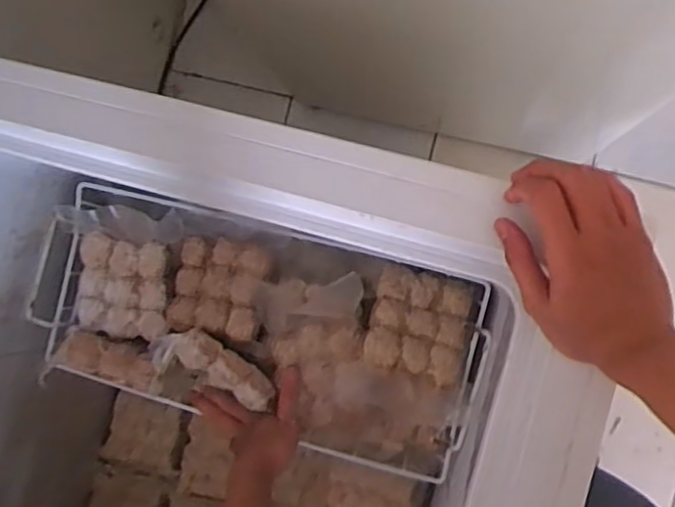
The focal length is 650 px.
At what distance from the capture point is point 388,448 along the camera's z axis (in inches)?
31.69

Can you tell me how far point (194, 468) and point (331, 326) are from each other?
0.445 m

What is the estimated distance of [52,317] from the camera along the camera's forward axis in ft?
2.543

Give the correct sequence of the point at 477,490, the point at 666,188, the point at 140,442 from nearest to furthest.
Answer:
1. the point at 477,490
2. the point at 140,442
3. the point at 666,188

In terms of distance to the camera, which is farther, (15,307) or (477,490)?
(15,307)

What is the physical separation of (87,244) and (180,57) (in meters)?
0.731

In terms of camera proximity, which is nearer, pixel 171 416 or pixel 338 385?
pixel 338 385

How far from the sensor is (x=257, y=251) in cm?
76.6

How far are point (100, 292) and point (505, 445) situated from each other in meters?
0.488

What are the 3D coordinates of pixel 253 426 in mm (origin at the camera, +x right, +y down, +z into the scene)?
(-93, 192, 723)

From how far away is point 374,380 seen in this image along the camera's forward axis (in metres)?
0.712

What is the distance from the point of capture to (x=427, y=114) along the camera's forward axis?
4.067 ft

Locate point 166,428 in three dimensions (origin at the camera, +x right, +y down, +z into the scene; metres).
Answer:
(-0.270, 0.276, 1.028)

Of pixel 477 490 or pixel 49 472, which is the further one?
pixel 49 472

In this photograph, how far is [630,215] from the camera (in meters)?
0.461

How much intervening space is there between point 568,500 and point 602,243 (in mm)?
191

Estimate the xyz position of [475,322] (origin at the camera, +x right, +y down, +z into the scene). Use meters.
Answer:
(0.153, 0.076, 0.718)

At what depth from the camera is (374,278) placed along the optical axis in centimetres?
76.8

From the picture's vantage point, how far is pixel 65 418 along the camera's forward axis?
0.877 meters

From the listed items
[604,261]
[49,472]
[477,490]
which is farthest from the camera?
[49,472]

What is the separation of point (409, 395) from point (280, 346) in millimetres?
156

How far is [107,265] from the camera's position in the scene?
744 mm

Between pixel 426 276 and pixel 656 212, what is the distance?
727 millimetres
